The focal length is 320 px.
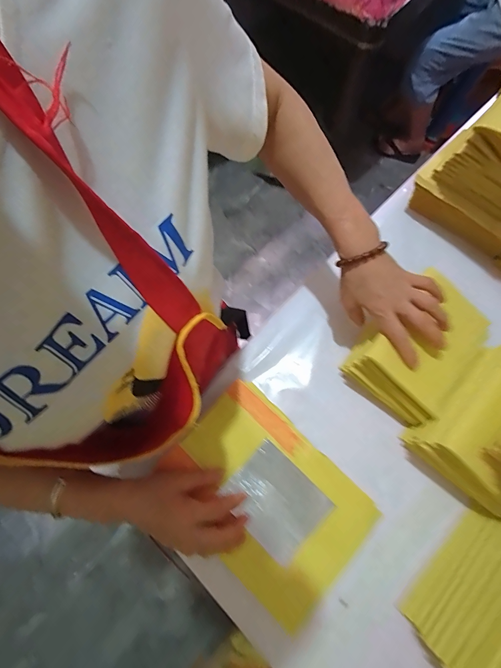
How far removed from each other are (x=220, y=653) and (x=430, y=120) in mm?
2356

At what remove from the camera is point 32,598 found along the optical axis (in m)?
1.182

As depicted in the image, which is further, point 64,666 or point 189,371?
point 64,666

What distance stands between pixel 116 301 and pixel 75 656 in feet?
5.084

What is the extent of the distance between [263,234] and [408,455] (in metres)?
1.330

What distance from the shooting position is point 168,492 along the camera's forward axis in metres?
0.342

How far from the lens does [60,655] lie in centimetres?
110.9

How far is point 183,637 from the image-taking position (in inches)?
43.03

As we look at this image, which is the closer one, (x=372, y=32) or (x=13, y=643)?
(x=372, y=32)

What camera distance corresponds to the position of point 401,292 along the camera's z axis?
366 mm

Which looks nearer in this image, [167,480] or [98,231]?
[98,231]

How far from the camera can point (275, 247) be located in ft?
5.089

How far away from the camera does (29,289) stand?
0.516 ft

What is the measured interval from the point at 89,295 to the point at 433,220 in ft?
1.795

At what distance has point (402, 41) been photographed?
1305 mm

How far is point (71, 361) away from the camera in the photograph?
0.603ft

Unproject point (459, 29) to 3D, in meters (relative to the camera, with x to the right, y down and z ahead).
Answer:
(0.785, -1.143, 1.203)

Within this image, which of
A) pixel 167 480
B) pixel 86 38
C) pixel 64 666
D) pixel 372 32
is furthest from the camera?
pixel 64 666

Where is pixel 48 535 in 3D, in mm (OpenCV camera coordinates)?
(-764, 763, 1213)

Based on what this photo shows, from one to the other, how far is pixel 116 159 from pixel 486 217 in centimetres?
50.9

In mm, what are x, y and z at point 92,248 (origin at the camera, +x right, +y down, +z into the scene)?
(-87, -47, 176)

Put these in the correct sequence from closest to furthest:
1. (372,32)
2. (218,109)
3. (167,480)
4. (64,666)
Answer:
(218,109) → (167,480) → (372,32) → (64,666)

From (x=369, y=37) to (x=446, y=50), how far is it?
19.55 inches
